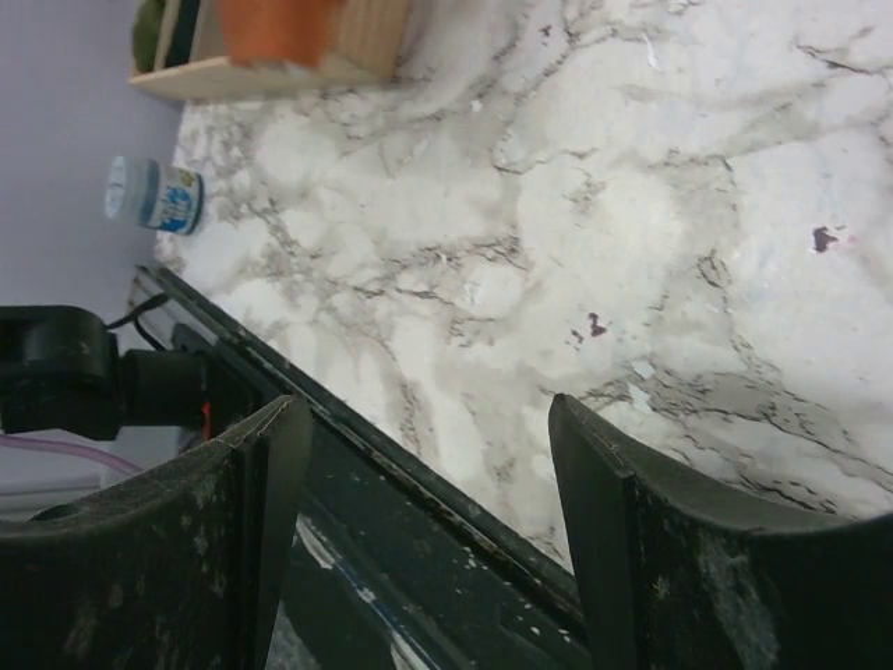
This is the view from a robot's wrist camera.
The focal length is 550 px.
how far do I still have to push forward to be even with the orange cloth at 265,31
13.7 cm.
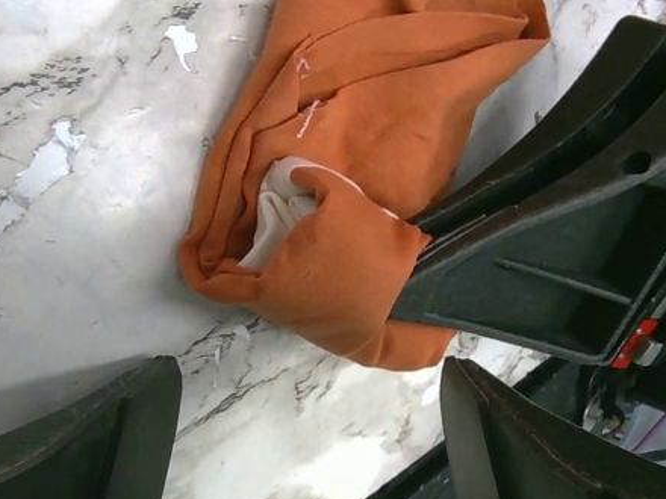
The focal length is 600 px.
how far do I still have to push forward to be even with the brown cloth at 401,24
7.4 cm.
